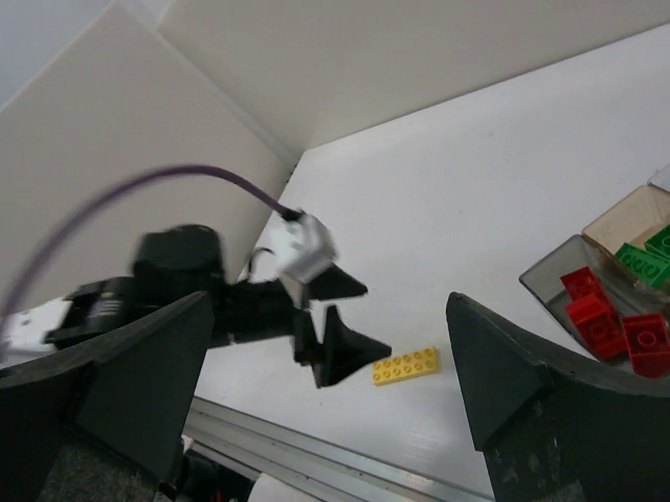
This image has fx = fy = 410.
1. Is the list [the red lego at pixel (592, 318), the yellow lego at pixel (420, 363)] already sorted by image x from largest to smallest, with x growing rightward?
Yes.
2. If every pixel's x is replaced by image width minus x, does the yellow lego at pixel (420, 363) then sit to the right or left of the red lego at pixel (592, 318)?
Right.
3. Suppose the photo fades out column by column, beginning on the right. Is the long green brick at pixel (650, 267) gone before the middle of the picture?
Yes.
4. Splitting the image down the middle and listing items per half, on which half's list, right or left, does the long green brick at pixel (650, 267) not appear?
Left.
